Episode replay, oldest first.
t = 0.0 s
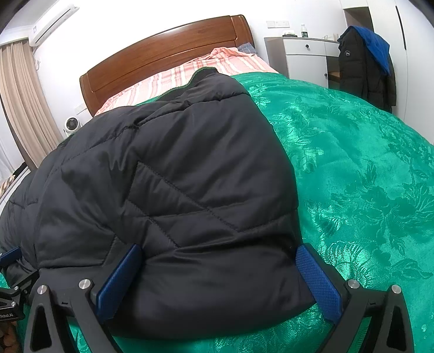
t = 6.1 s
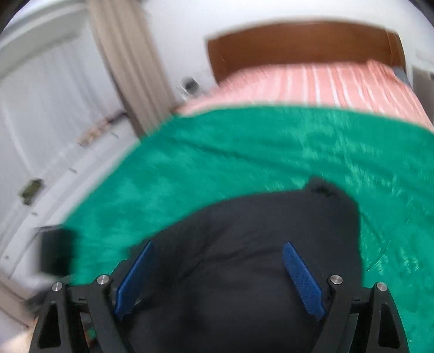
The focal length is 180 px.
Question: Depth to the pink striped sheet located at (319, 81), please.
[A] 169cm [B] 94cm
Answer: B

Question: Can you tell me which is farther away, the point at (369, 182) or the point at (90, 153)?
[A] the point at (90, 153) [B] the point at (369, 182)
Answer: A

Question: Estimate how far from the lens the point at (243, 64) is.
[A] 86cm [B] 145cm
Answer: B

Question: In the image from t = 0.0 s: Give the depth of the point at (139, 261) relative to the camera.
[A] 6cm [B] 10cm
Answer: B

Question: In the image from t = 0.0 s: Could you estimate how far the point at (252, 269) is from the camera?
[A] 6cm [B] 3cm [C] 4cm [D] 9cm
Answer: D

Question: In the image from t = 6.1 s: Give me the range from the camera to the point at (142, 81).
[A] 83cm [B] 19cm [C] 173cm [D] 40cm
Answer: C

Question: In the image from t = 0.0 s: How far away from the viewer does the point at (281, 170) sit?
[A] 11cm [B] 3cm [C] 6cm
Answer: A

